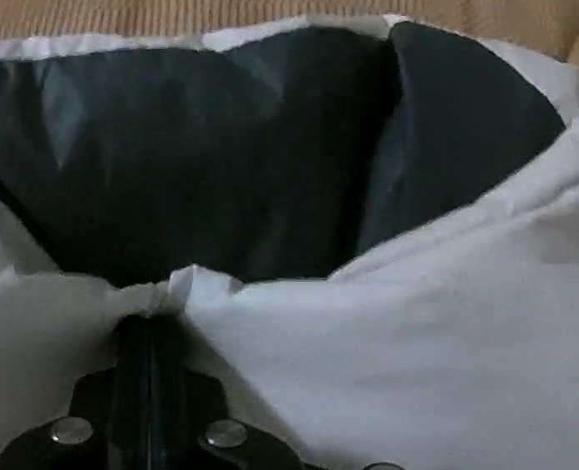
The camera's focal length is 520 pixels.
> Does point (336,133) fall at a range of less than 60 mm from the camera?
no
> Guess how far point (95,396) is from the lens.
87 mm
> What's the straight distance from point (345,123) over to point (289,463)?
83 mm
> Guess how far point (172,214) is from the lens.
123 mm
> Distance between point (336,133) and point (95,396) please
82 mm
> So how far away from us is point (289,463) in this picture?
74 mm
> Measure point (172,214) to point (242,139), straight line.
25 mm
